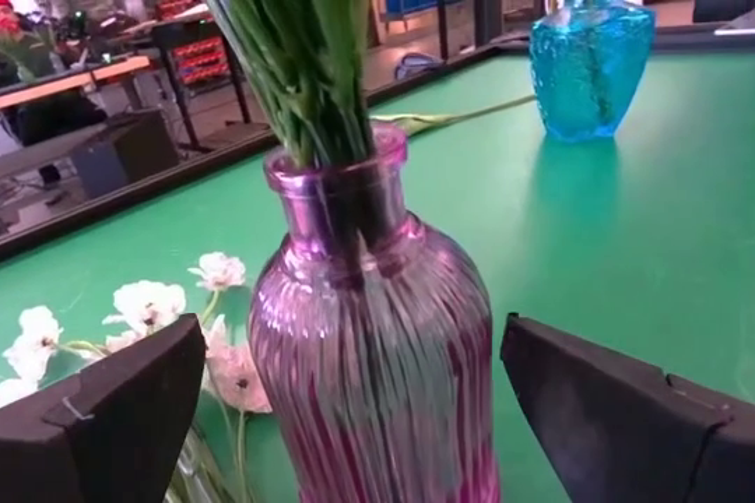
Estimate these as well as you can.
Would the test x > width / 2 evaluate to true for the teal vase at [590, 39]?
yes
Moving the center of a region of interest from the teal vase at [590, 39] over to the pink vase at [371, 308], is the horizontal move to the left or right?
left
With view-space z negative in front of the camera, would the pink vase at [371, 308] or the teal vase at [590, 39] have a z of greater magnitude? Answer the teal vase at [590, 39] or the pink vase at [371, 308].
the teal vase
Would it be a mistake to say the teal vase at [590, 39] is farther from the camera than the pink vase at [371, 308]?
no
